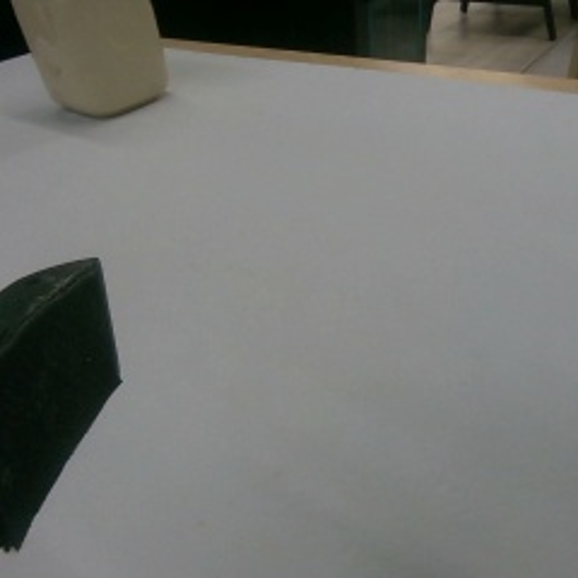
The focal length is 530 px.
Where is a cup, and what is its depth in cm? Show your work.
Pixel: (92, 49)
Edges: (34, 59), (164, 59)
Apparent span = 164 - 34 = 130 px
True span ~ 9.7 cm
Depth = focal length * true span / apparent span = 530 * 9.7 / 130 = 39.5 cm
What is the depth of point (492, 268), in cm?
22.7
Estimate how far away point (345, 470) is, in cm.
15.7
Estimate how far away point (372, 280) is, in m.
0.228
